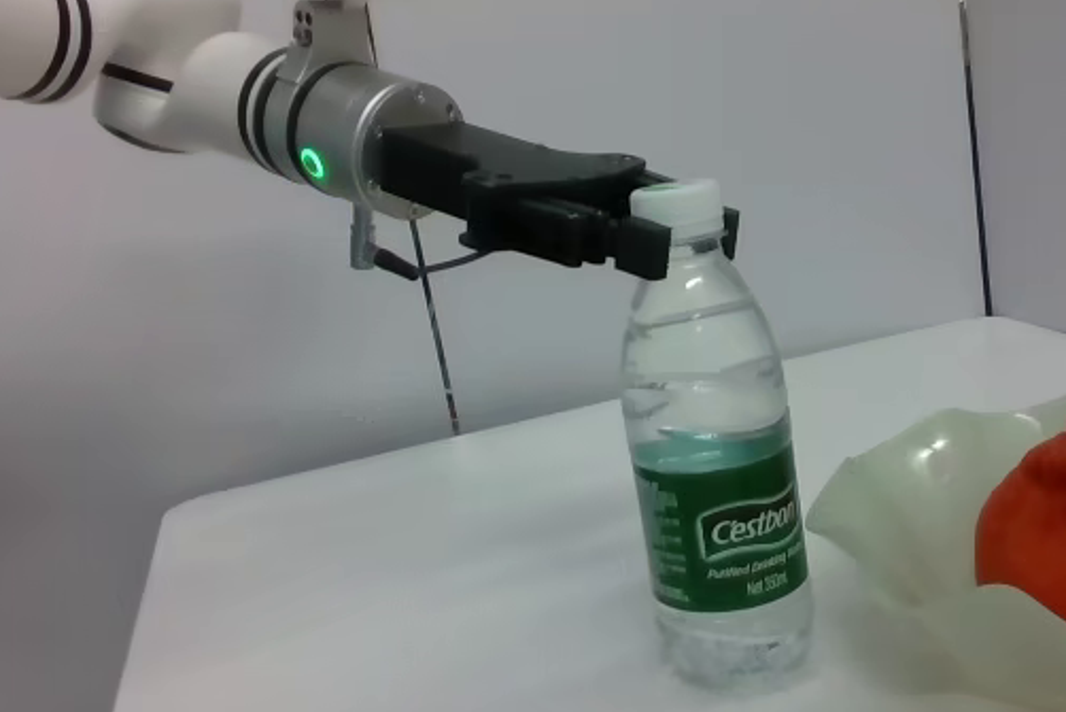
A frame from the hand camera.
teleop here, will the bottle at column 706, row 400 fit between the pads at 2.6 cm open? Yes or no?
No.
